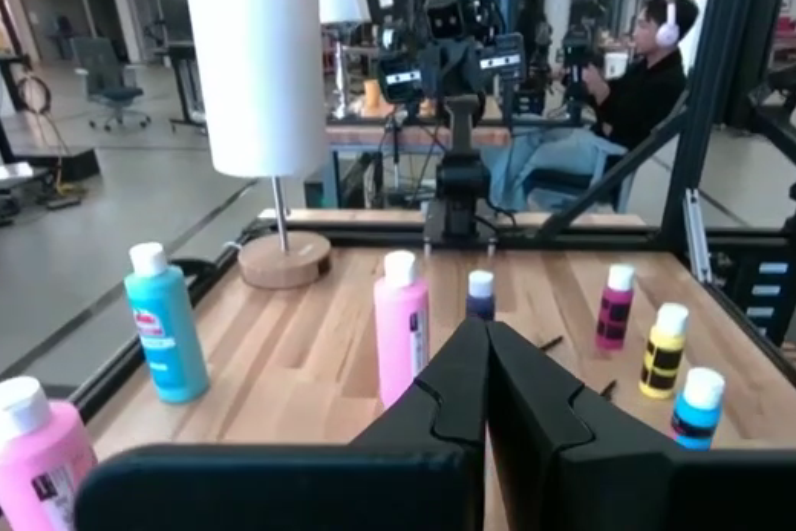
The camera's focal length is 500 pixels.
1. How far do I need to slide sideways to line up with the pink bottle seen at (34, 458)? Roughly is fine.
0.24m left
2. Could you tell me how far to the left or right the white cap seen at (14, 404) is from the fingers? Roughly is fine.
0.25m left
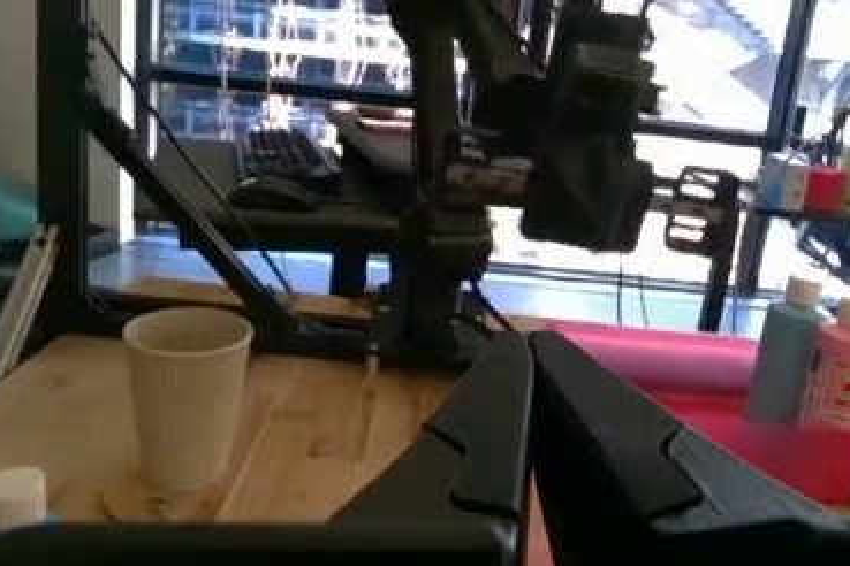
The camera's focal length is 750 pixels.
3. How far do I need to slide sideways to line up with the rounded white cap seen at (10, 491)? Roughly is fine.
0.22m left
